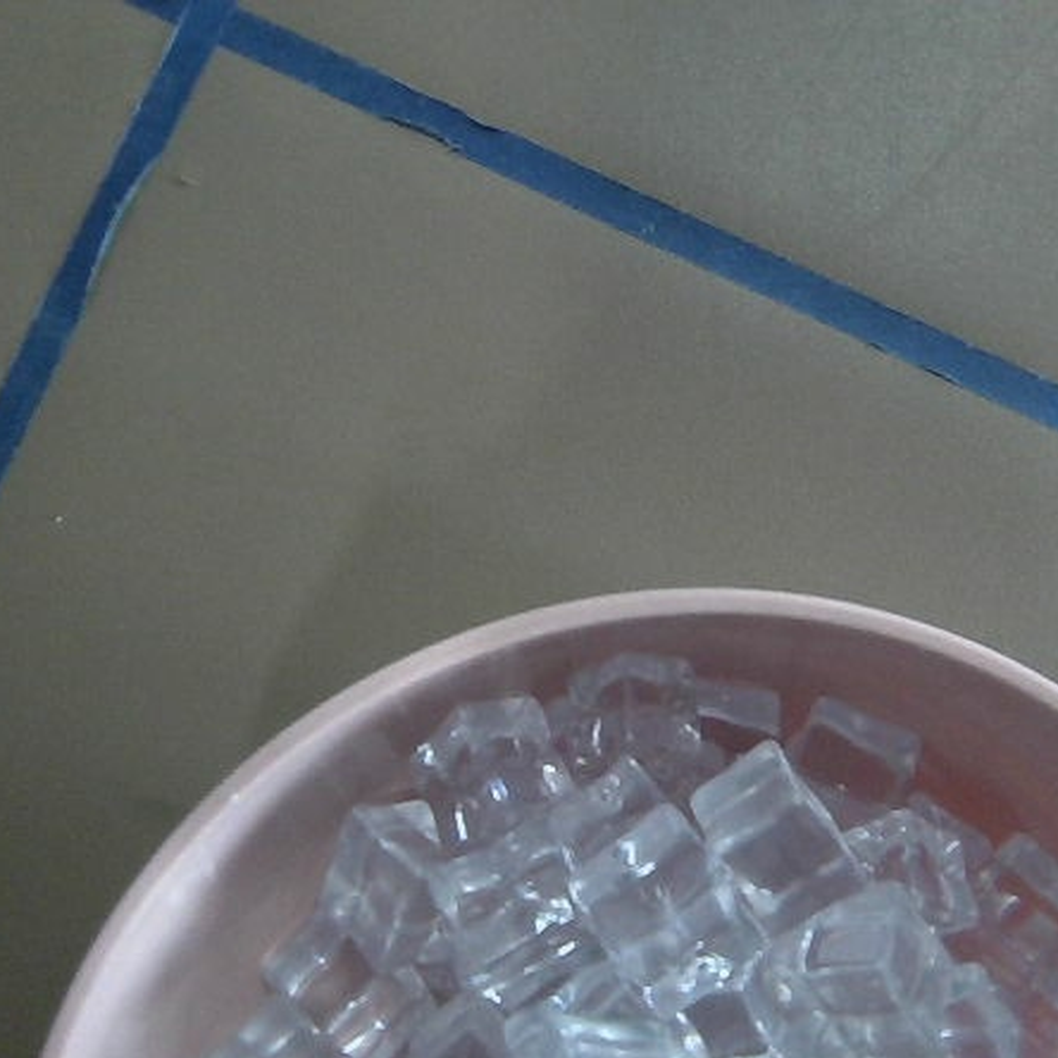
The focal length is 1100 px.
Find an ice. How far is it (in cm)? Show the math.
Pixel: (766, 823)
Edges: (729, 770), (820, 907)
Size in pixels = sqrt((820 - 729)^2 + (907 - 770)^2) = 164 px
True size ≈ 2.8 cm
Depth = focal length * true size / size in pixels = 1100 * 2.8 / 164 = 18.8 cm
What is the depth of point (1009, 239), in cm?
26.2
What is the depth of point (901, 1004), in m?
0.183
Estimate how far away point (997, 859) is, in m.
0.215
